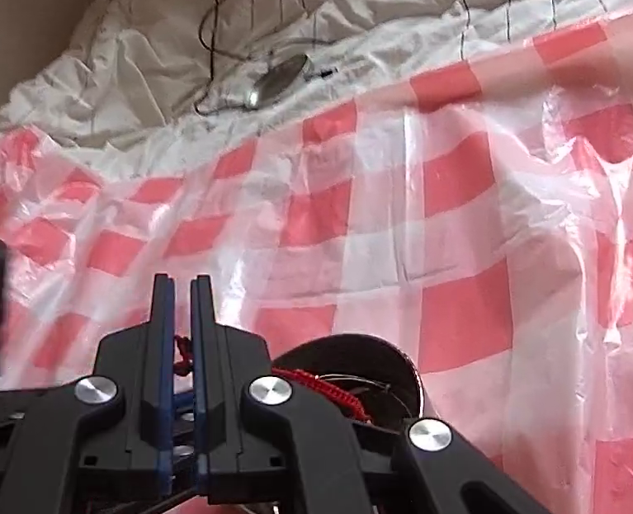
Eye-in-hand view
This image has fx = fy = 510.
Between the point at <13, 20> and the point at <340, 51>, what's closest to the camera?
point at <340, 51>
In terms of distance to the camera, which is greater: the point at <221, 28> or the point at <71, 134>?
point at <221, 28>
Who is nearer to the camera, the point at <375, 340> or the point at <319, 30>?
point at <375, 340>
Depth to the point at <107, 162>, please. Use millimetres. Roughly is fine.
633
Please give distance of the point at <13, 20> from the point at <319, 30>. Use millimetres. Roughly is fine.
641
